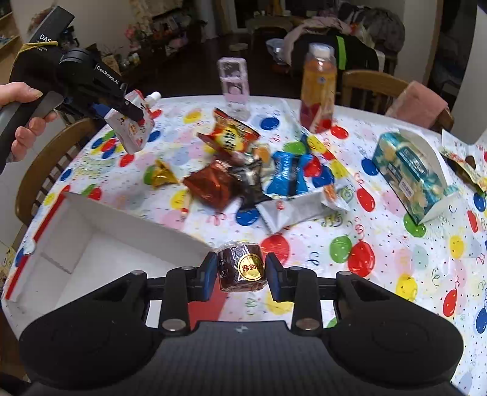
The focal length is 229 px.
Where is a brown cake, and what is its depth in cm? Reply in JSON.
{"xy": [241, 269], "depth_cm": 14.0}
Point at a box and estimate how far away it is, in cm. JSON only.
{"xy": [91, 244], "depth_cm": 34.4}
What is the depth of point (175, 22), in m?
2.983
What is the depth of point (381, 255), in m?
0.272
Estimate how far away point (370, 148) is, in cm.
41.2
